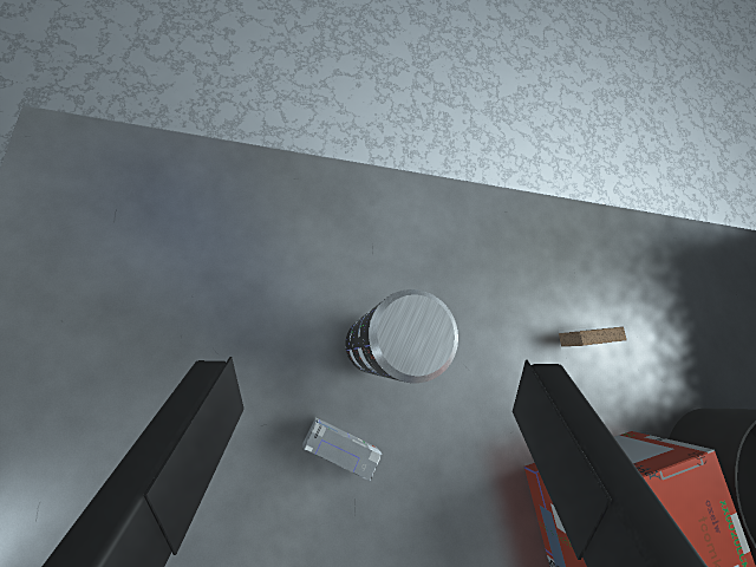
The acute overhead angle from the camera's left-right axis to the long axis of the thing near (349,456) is 26 deg.
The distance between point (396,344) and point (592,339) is 9.8 inches.
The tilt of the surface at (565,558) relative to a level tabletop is 90 deg.
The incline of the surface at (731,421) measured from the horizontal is 86 deg.
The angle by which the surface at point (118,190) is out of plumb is 90 deg.
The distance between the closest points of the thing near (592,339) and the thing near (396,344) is 6.8 inches.
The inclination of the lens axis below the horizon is 73 deg.
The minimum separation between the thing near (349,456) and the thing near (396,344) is 2.1 inches.
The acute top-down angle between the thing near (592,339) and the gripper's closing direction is 7 deg.
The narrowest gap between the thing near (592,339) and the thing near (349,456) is 8.5 inches.
